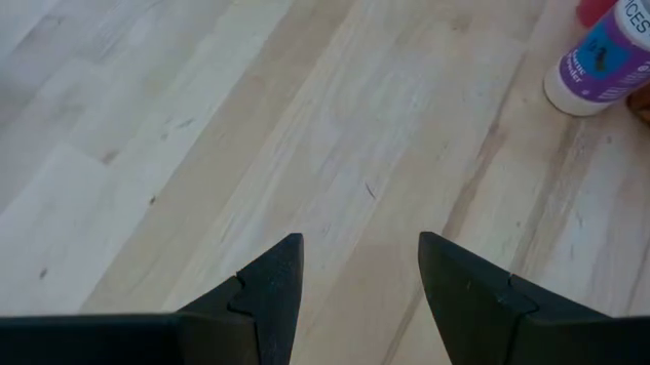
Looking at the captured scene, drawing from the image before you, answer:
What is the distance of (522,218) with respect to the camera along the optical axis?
219 mm

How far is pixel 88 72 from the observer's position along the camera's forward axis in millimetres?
269

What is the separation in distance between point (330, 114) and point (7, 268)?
24.6 cm

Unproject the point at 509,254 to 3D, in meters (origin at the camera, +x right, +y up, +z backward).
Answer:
(0.120, -0.047, -0.213)

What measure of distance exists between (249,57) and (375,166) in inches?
5.29

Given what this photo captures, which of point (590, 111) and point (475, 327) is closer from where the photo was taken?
point (475, 327)

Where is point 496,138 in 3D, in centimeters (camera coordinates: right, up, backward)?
(12.3, 3.1, -23.6)

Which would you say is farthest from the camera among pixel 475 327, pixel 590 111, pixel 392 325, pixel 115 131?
pixel 115 131

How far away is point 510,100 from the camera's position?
0.24 m

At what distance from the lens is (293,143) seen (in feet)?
0.80

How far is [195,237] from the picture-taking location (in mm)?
226

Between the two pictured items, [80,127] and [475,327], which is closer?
[475,327]

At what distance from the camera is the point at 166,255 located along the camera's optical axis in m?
0.22

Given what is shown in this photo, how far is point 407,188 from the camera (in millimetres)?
229

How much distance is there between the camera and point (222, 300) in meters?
0.06

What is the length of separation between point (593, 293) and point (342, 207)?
0.17 m

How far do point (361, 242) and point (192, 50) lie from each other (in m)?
0.20

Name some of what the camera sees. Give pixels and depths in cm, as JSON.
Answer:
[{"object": "spice jar", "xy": [606, 61], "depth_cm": 19.2}]
